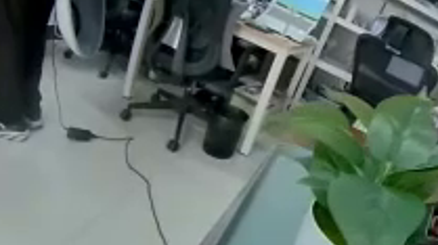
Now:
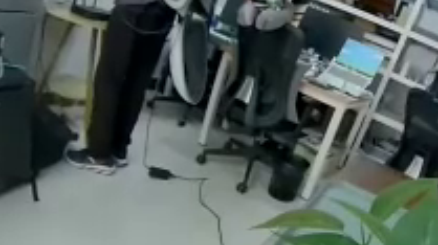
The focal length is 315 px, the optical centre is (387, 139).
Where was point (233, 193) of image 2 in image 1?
[164, 152]
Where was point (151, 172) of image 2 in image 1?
[70, 134]
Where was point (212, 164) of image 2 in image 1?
[138, 120]
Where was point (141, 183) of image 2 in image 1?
[59, 147]
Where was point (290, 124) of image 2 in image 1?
[225, 72]
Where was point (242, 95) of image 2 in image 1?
[168, 39]
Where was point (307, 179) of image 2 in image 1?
[246, 133]
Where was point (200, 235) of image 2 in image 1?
[128, 204]
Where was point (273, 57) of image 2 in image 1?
out of view
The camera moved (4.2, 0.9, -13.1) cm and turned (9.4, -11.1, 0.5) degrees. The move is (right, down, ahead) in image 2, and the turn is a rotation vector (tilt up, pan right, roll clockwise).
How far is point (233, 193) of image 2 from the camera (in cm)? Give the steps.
Same point in image 1: (164, 152)
Lens distortion: too large to triangulate
Estimated depth ≈ 178.0 cm
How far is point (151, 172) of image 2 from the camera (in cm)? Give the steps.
Same point in image 1: (70, 134)
Lens distortion: too large to triangulate
Estimated depth ≈ 151.6 cm
